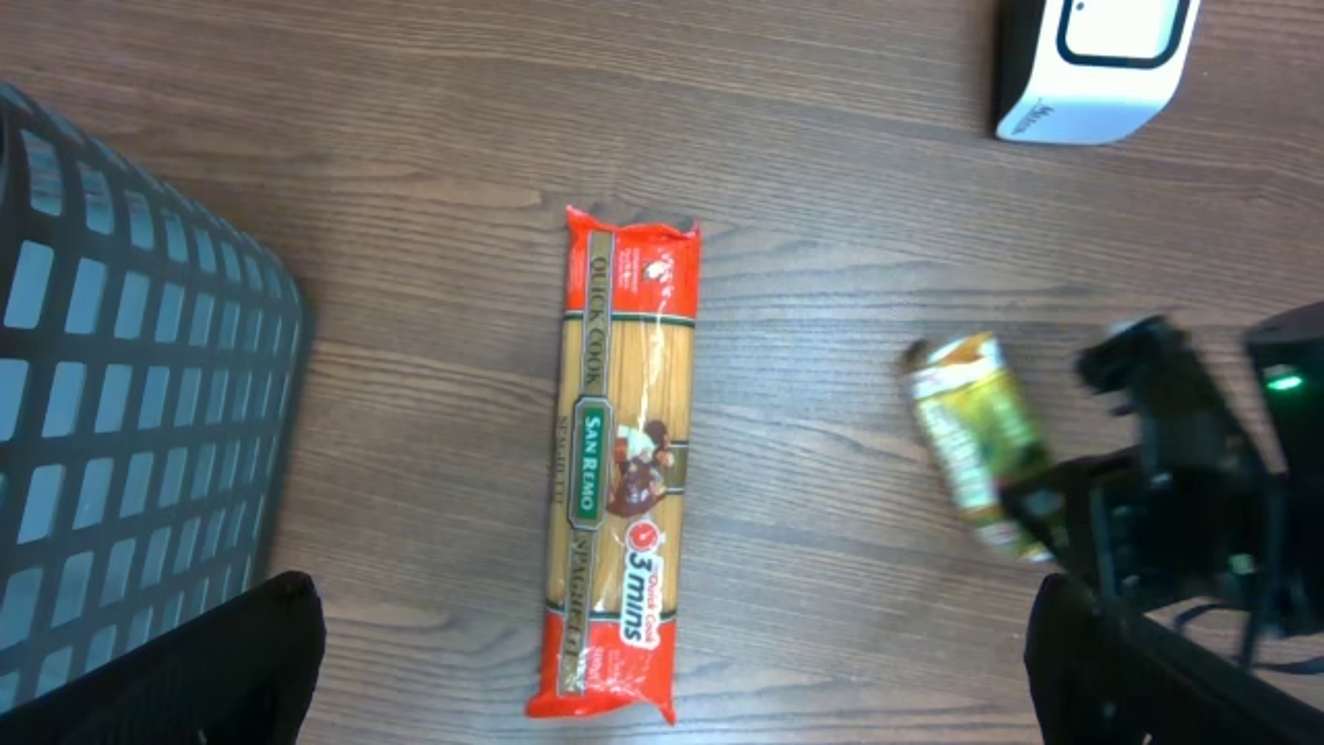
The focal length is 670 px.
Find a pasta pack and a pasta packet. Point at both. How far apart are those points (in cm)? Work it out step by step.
Pasta pack: pixel (632, 286), depth ≈ 40.9 cm
Pasta packet: pixel (973, 412), depth ≈ 41.0 cm
Difference in the image plane ≈ 22.3 cm
Depth difference = 41.0 − 40.9 = 0.1 cm
Straight-line distance = √(difference in the image plane² + depth difference²) = √(22.3² + 0.1²) = 22.3 cm
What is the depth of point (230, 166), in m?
0.44
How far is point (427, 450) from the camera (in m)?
0.44
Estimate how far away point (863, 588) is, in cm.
44.0
